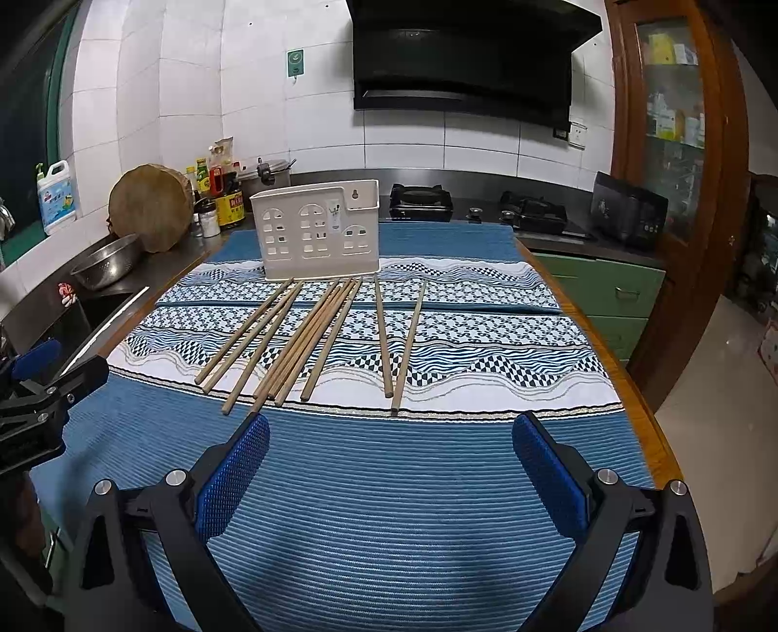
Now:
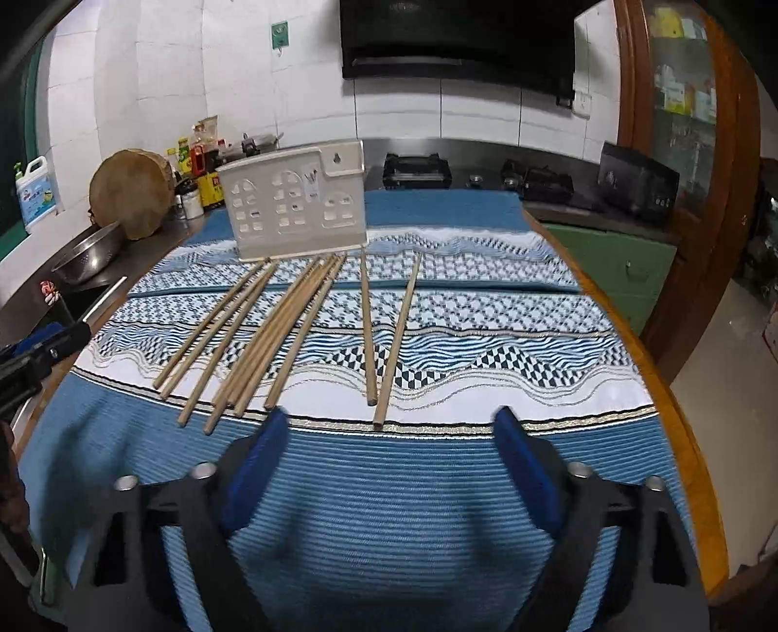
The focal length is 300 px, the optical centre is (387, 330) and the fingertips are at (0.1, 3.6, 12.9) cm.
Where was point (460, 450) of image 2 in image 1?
[458, 430]
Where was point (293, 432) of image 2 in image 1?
[324, 418]
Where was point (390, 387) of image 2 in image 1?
[403, 384]
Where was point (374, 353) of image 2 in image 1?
[389, 359]
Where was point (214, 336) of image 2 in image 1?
[250, 343]
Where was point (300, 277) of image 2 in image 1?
[323, 297]
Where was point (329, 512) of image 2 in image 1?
[347, 479]
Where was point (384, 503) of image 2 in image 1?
[396, 468]
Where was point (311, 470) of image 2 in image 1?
[338, 445]
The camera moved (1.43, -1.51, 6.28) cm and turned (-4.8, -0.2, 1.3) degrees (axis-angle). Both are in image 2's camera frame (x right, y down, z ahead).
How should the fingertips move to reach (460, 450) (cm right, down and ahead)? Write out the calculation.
Match in image 1: (458, 430)
Lens distortion: small
With the camera's turn undone = (458, 430) rotated by (4.8, 0.2, -1.3) degrees = (459, 401)
Parallax in y = 401 − 450 = -49 px
Pixels from centre = 401 − 330 = 71 px
Depth = (focal length × move down − pixels from centre × move ahead) / parallax = (300 × (-1.51) − 71 × 6.28) / (-49) = (-453 − 445.88) / (-49) = -898.88 / (-49) = 18.3 cm
Right of the camera ≈ 4.8 cm
Down from the camera ≈ 7.9 cm
Offset = (right, down, depth) − fingertips = (4.8, 7.9, 18.3) − (0.1, 3.6, 12.9) = (4.7, 4.3, 5.4) cm
If I closed now, would that point be between the fingertips? no
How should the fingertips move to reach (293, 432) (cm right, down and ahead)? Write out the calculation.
Match in image 1: (324, 418)
Lens distortion: too large to triangulate
Depth ≈ 19.3 cm
Right of the camera ≈ -6.5 cm
Down from the camera ≈ 7.1 cm
Offset = (right, down, depth) − fingertips = (-6.5, 7.1, 19.3) − (0.1, 3.6, 12.9) = (-6.6, 3.5, 6.4) cm
If I closed now, would that point be between the fingertips? no
